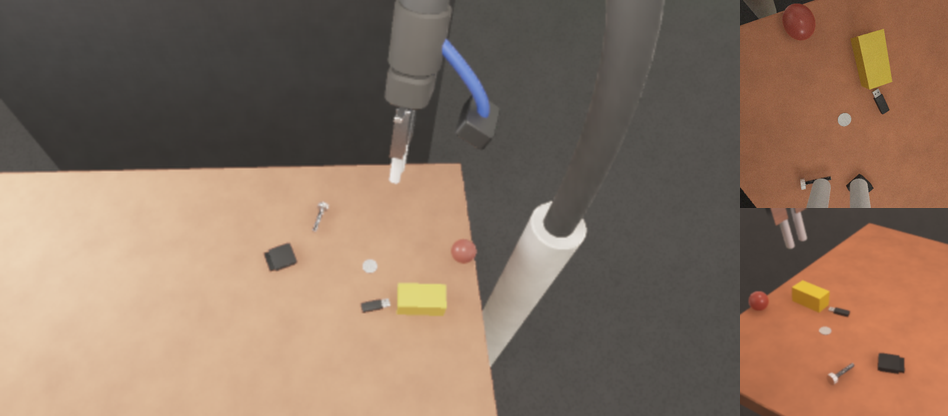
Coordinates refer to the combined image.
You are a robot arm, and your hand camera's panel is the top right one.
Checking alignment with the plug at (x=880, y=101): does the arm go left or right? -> right
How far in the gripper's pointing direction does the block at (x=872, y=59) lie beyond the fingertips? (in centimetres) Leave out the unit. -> 17.5
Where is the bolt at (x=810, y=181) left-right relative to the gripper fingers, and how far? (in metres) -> left: 0.061
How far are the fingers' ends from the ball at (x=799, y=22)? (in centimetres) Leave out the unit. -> 19.2
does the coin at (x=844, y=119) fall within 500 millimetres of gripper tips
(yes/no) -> Yes.
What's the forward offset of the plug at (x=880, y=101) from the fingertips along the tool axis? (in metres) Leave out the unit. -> 0.209
